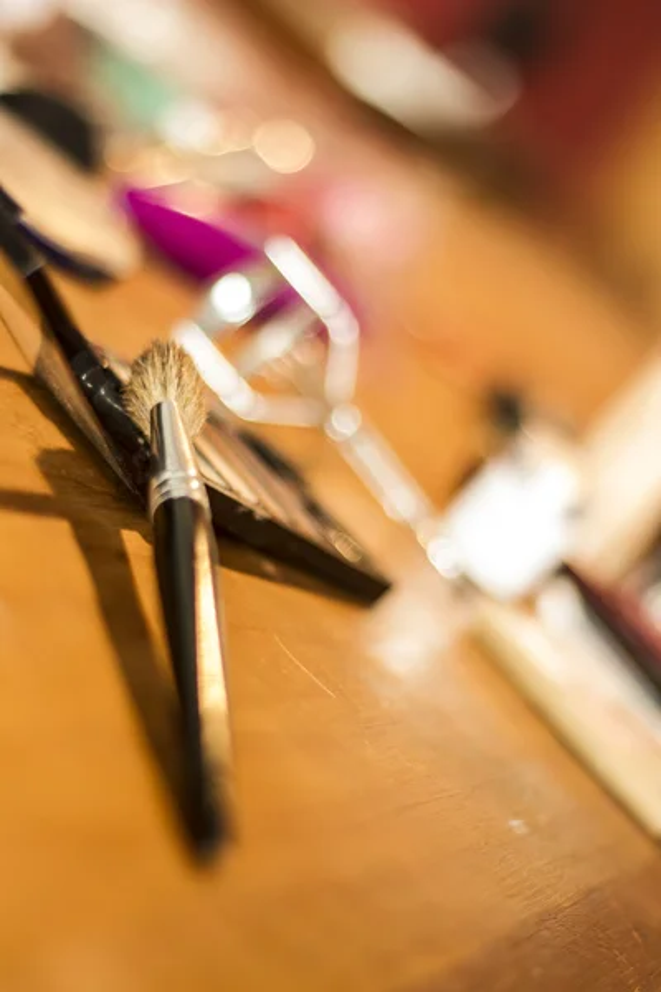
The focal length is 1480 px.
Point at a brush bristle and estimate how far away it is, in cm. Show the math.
Position in the image: (166, 386)
Edges: (142, 352), (197, 434)
Span in pixels = sqrt((197 - 142)^2 + (434 - 352)^2) = 99 px
Physical span ≈ 2.4 cm
Depth = focal length * physical span / span in pixels = 1480 * 2.4 / 99 = 35.9 cm
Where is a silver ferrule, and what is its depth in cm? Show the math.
Position in the image: (172, 460)
Edges: (164, 400), (179, 498)
Span in pixels = sqrt((179 - 164)^2 + (498 - 400)^2) = 99 px
Physical span ≈ 2.3 cm
Depth = focal length * physical span / span in pixels = 1480 * 2.3 / 99 = 34.4 cm
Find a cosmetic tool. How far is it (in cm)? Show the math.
Position in the image: (184, 571)
Edges: (159, 343), (213, 844)
Span in pixels = sqrt((213 - 159)^2 + (844 - 343)^2) = 504 px
Physical span ≈ 10.7 cm
Depth = focal length * physical span / span in pixels = 1480 * 10.7 / 504 = 31.4 cm
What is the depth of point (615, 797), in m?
0.47
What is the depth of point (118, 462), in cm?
36.8
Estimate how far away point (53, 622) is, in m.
0.31
